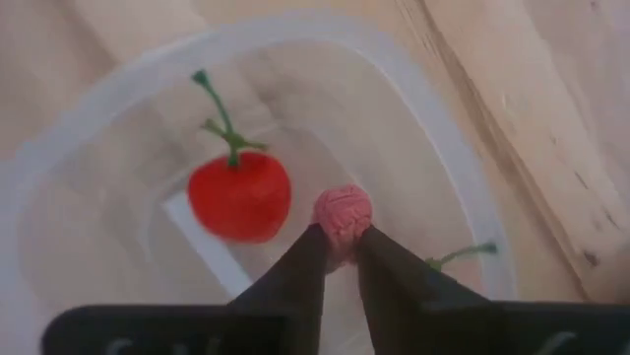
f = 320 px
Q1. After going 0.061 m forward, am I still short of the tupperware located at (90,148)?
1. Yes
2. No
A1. 2.

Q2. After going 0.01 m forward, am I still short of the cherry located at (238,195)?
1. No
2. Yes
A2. 2.

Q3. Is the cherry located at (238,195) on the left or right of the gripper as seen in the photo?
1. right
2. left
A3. 2.

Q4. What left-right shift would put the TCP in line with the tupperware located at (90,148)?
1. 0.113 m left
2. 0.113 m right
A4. 1.

